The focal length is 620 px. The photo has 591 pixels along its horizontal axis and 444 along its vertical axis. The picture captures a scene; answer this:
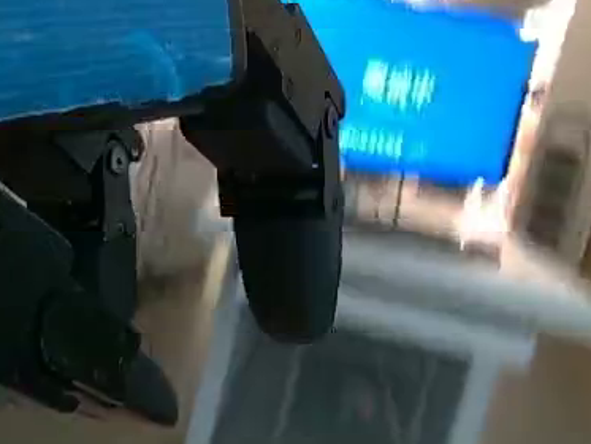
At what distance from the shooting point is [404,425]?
4.193ft

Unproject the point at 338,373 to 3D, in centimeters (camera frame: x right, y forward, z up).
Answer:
(8.4, 128.9, -30.4)

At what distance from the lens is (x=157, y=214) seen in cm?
225.8

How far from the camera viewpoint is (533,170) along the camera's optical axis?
4.089m

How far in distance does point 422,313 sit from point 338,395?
1.094 feet

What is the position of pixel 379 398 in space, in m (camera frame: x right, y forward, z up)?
(0.164, 1.282, -0.351)

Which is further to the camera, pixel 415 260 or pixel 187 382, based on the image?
pixel 187 382

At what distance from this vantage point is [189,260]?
101.26 inches

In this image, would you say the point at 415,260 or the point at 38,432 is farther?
the point at 38,432

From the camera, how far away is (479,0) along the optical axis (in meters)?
3.855

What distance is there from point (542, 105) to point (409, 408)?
10.698ft

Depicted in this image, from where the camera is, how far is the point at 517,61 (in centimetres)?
128.6

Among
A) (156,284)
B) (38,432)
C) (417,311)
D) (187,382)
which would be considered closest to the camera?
(417,311)

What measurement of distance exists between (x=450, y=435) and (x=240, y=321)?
0.457 metres

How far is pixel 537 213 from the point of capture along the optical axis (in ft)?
13.452

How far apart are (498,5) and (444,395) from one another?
328.2cm

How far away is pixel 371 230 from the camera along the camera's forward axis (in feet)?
3.825

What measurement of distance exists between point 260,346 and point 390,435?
311 millimetres

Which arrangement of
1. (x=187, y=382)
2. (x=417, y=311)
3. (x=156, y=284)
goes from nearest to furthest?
(x=417, y=311)
(x=187, y=382)
(x=156, y=284)

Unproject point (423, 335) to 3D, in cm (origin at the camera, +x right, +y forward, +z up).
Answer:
(21.0, 106.7, -18.6)

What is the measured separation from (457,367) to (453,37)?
63.8 cm

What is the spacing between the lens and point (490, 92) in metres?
1.281
